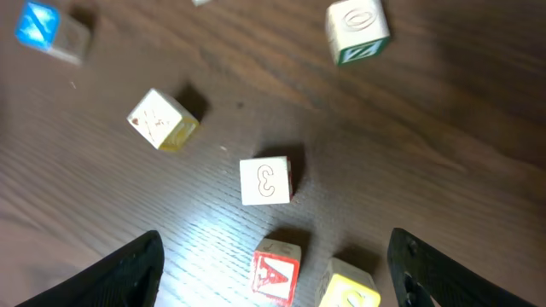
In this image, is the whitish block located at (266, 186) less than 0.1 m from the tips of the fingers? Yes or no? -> yes
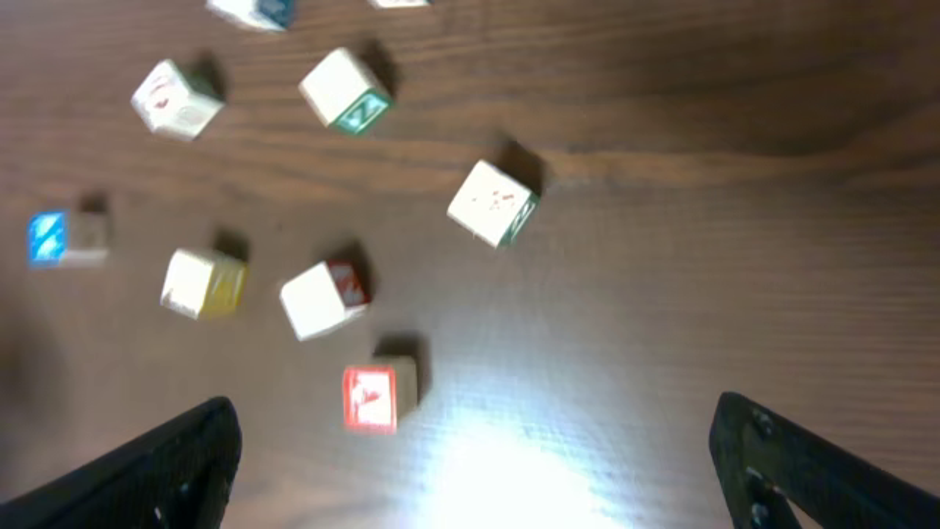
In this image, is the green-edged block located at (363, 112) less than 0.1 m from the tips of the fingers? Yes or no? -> no
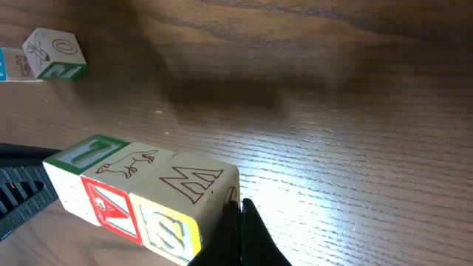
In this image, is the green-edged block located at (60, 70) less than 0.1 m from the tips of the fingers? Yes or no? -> no
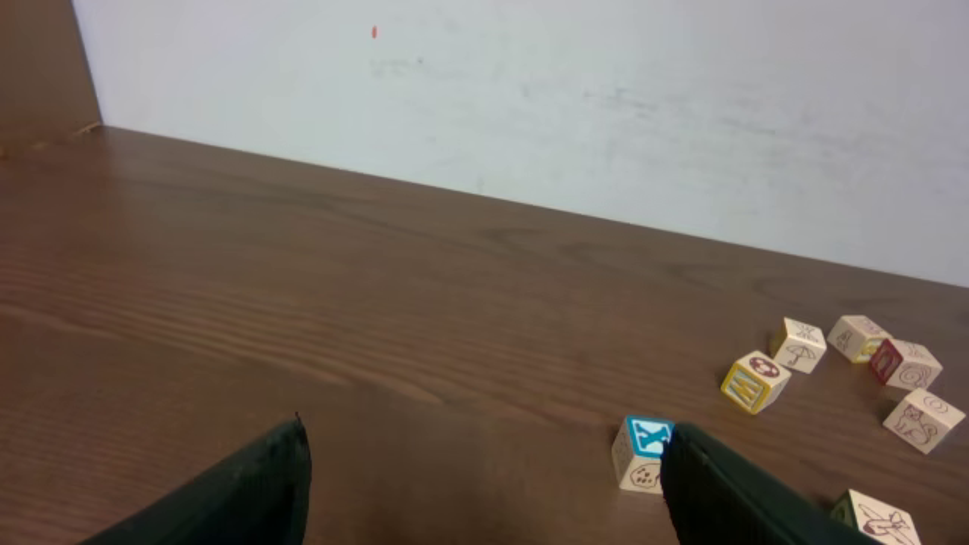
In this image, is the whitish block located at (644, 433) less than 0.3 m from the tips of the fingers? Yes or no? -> yes
